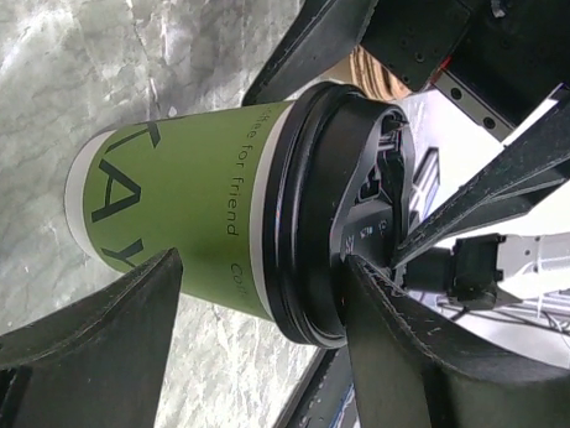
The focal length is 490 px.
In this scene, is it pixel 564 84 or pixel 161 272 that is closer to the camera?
pixel 161 272

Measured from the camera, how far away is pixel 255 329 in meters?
0.34

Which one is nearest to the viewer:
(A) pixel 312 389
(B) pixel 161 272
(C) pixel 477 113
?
(B) pixel 161 272

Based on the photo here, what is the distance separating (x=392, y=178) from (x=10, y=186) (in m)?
0.14

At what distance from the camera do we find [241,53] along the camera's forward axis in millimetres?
294

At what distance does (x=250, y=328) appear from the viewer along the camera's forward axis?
0.33 m

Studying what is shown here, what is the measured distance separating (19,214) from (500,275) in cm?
51.6

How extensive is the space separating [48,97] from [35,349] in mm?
135

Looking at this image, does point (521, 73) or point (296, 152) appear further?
point (521, 73)

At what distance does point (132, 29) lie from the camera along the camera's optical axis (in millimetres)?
216

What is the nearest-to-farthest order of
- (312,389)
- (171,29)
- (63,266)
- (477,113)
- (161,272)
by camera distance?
1. (161,272)
2. (63,266)
3. (477,113)
4. (171,29)
5. (312,389)

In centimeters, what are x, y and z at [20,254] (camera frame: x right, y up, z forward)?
(-9.8, -1.5, 17.7)

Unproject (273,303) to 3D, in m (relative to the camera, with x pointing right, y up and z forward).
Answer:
(-0.003, -0.026, 0.139)

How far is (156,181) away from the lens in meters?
0.16

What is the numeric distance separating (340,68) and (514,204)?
0.647 ft

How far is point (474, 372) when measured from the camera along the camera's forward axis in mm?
62

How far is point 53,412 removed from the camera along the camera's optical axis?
68mm

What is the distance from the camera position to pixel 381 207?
6.83 inches

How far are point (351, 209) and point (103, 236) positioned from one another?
0.09m

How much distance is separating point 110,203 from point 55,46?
0.07 metres

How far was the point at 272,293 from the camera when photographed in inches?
5.42

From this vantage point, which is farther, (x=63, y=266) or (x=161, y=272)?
(x=63, y=266)

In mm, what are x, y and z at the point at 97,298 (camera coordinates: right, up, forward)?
(-40, -18, 103)
